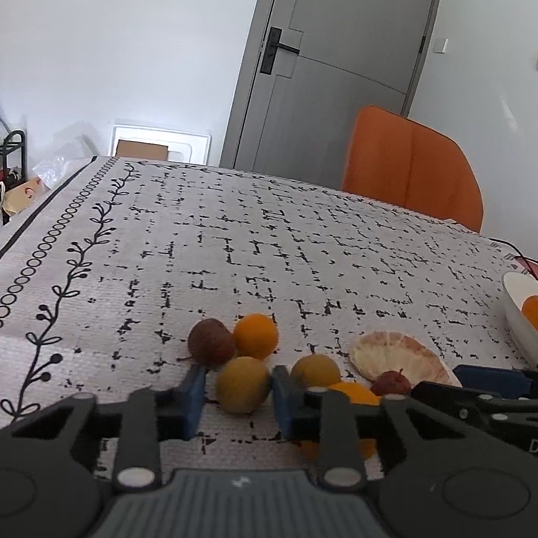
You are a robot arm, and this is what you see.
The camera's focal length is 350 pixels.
What's the minimum gripper opening that fits around the dark red fruit @ (210, 341)? Tell me briefly.
Answer: The dark red fruit @ (210, 341) is approximately 2.3 cm in width.
Quick one: the dark red fruit @ (210, 341) or the plate @ (524, 285), which is farther out from the camera? Use a full sentence.
Answer: Between the dark red fruit @ (210, 341) and the plate @ (524, 285), the one that lies farther from the camera is the plate.
From where this photo was taken, how far away is the small round yellow-orange fruit @ (255, 334)? Use a full sentence.
Answer: The photo places the small round yellow-orange fruit @ (255, 334) at a depth of 18.5 cm.
